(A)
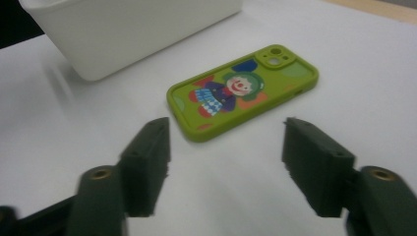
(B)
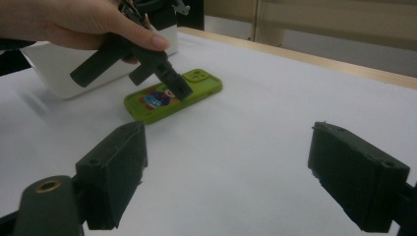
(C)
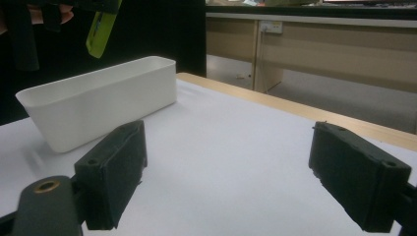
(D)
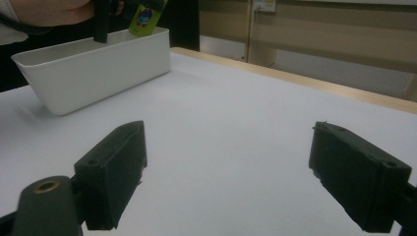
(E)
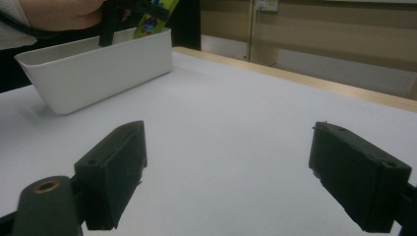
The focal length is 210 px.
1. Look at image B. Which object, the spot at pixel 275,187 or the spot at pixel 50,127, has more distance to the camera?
The spot at pixel 50,127.
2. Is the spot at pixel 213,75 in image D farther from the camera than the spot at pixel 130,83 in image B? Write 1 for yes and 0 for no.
1
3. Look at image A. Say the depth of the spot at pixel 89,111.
About 9.3 inches.
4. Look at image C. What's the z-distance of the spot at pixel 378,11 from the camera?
About 46.6 inches.
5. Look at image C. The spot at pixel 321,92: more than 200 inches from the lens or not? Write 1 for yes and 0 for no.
0
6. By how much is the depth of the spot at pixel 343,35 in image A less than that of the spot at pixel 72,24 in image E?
3.1 inches.
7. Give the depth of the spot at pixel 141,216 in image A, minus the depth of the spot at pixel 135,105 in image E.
-12.6 inches.
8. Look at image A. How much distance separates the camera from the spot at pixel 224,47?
About 11.3 inches.
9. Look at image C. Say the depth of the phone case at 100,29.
About 10.5 inches.
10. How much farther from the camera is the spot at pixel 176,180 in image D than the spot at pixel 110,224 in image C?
7.3 inches.
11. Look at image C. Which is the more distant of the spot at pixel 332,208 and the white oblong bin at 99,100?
The white oblong bin at 99,100.
